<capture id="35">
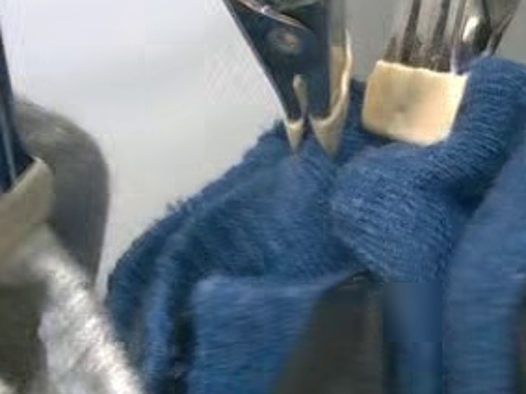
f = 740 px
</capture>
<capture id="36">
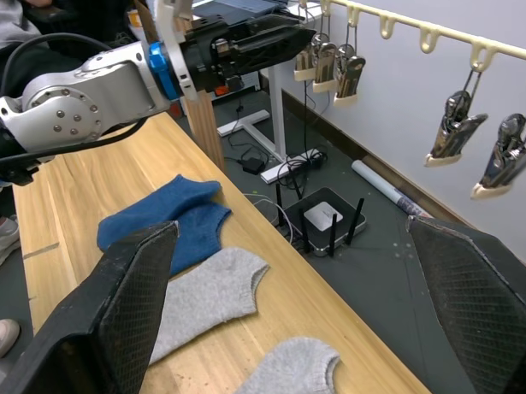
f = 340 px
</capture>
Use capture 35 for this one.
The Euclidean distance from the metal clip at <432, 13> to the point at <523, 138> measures 26 mm.
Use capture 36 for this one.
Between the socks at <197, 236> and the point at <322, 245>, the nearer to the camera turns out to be the socks at <197, 236>.
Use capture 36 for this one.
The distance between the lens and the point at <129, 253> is 75 mm.
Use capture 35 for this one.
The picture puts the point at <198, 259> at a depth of 127 mm.
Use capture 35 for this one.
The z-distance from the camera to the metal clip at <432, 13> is 111 mm.
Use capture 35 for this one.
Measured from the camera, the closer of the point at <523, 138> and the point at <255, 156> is the point at <523, 138>.
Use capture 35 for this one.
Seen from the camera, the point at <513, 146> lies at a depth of 98 mm.
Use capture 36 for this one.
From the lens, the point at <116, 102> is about 278 mm away.
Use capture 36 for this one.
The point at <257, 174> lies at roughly 1464 mm from the camera.
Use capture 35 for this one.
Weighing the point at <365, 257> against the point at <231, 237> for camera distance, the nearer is the point at <365, 257>.
